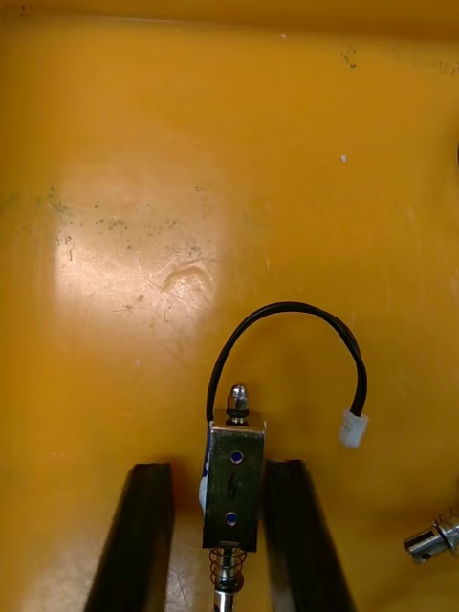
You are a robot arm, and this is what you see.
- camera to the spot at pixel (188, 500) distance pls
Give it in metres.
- Its depth is about 0.106 m.
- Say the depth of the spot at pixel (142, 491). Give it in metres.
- Its depth is about 0.090 m.
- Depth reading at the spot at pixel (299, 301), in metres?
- I'd say 0.107 m.
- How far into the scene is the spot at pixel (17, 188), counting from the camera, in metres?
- Approximately 0.113 m.
